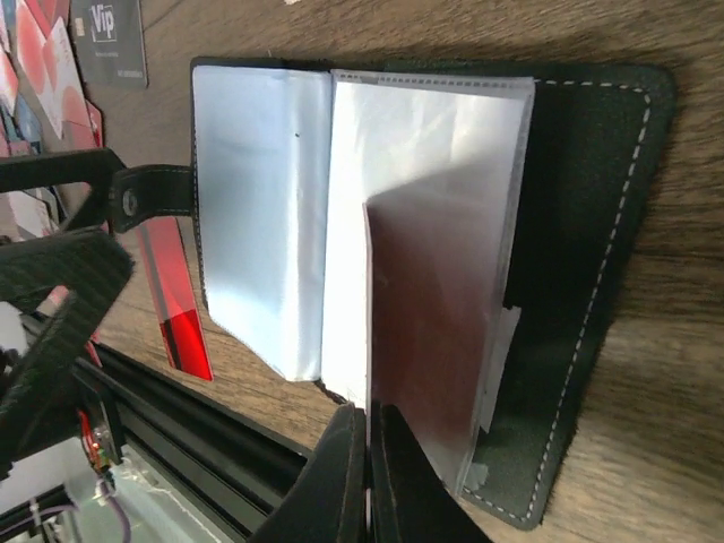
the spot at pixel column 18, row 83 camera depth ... 0.34 meters
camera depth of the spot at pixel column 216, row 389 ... 0.23 meters
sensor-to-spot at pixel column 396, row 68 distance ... 0.11 meters
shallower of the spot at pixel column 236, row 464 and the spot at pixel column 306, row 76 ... the spot at pixel column 306, row 76
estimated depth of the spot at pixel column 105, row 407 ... 0.36 meters
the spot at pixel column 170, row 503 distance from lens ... 0.31 meters
